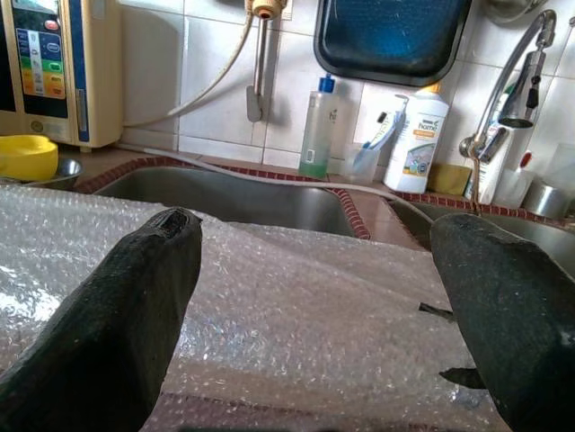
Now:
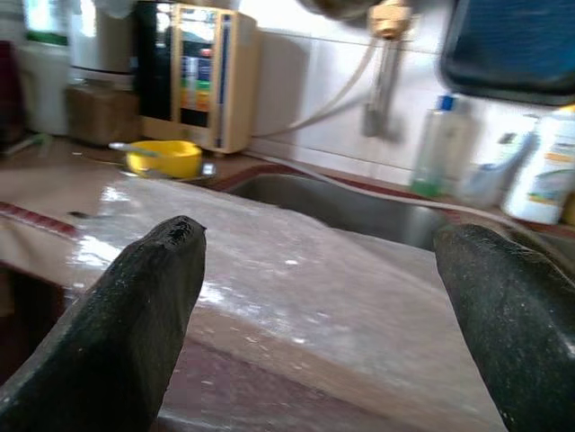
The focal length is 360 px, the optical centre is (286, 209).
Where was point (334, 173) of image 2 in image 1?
[223, 161]
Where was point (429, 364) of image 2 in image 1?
[345, 352]
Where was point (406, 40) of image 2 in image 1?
[282, 20]
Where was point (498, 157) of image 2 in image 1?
[375, 135]
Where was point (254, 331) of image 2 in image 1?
hidden
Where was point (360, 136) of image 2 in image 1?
[245, 121]
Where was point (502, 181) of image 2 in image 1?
[381, 158]
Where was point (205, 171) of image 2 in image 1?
[68, 170]
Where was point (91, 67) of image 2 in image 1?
out of view
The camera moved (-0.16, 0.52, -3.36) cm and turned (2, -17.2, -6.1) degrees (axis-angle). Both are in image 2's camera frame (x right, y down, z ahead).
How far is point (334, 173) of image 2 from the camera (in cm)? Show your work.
In image 1: (223, 161)
Lens distortion: small
With the camera's turn undone = (223, 161) rotated by (-2, 17.2, 6.1) degrees = (337, 173)
Parallax in x = 337 − 334 = 3 px, too small to triangulate
Depth by eye ≈ 81.0 cm
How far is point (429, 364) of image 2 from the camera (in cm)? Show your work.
In image 1: (345, 352)
Lens distortion: small
With the camera's turn undone = (345, 352) rotated by (-2, 17.2, 6.1) degrees = (448, 394)
Parallax in y = 394 − 364 = 30 px
Pixels from centre = 394 − 209 = 185 px
Depth = (focal length × move down − pixels from centre × move ahead) ÷ parallax = (360 × 0.52 − 185 × (-3.36)) ÷ 30 = (187.2 − (-621.6)) ÷ 30 = 808.8 ÷ 30 = 27.0 cm
